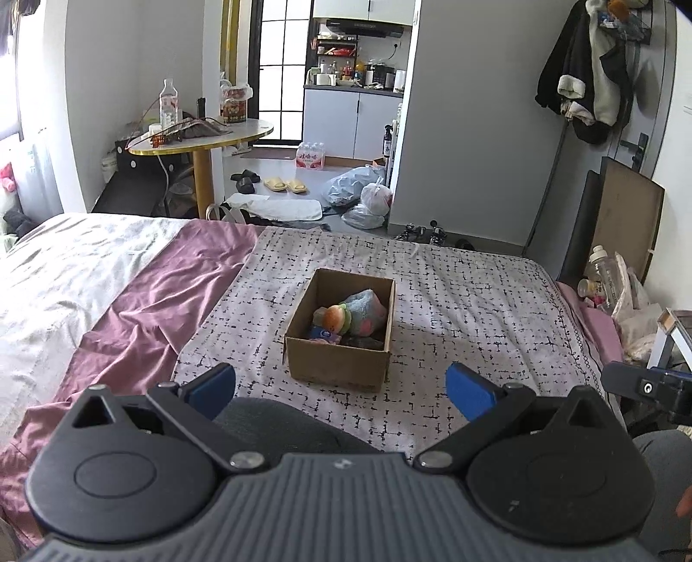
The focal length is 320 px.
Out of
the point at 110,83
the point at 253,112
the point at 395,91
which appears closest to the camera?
the point at 110,83

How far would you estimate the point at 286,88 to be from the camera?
2841 millimetres

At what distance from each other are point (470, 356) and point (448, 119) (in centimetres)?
137.0

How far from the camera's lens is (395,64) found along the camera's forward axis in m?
2.501

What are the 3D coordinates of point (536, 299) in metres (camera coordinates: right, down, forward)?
(0.499, 0.028, 0.718)

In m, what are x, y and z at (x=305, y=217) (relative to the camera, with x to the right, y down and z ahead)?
(-0.220, -0.433, 1.922)

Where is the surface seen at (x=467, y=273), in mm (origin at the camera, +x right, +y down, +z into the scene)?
(332, -41, 804)

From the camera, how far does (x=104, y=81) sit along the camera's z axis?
1.057 m

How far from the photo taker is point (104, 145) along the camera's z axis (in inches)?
49.09

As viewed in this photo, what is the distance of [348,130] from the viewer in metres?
2.623

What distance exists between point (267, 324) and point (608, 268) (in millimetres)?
999

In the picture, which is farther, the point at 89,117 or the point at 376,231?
the point at 376,231

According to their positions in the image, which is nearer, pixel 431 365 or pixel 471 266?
pixel 431 365

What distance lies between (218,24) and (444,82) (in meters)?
1.382

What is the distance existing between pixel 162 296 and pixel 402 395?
0.549m

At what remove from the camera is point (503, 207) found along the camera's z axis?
5.592 ft

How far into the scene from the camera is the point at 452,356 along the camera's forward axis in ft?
1.863

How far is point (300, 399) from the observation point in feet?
1.562

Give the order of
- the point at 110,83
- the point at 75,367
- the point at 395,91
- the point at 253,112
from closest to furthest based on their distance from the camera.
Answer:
1. the point at 75,367
2. the point at 110,83
3. the point at 395,91
4. the point at 253,112

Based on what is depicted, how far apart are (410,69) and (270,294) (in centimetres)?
143.6

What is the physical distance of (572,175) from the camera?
1.300m

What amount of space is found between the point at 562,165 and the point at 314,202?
159.1 centimetres

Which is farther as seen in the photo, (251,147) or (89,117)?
(251,147)
